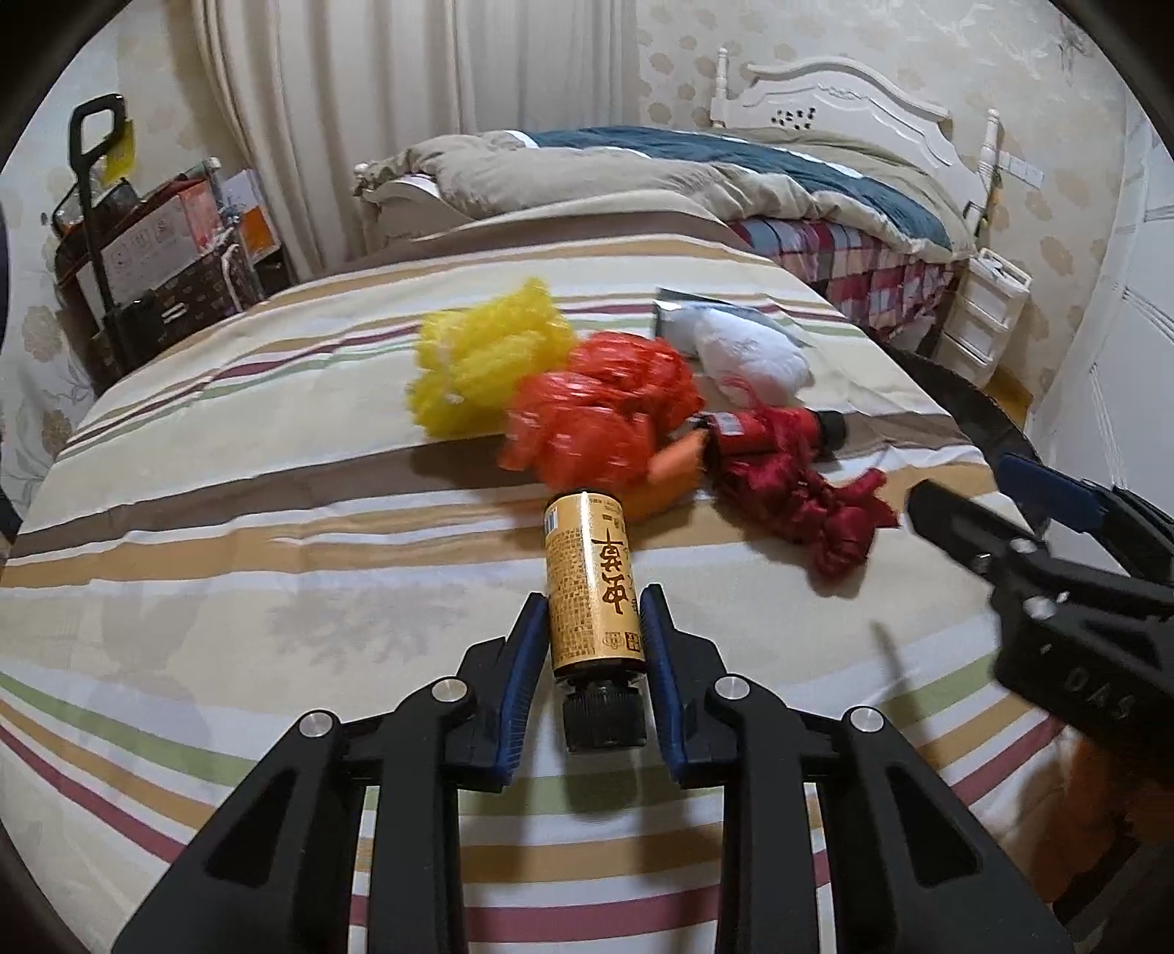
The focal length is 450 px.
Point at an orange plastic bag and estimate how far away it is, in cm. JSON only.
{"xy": [588, 425], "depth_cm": 13.9}
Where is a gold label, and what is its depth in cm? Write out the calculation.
Location: (588, 561)
Edges: (548, 583), (631, 574)
Apparent size = √((631 - 548)² + (583 - 574)²) = 83 px
Actual size ≈ 2.1 cm
Depth = focal length × actual size / apparent size = 450 × 2.1 / 83 = 11.4 cm
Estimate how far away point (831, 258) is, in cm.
64.1
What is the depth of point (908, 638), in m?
0.126
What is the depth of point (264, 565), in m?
0.147
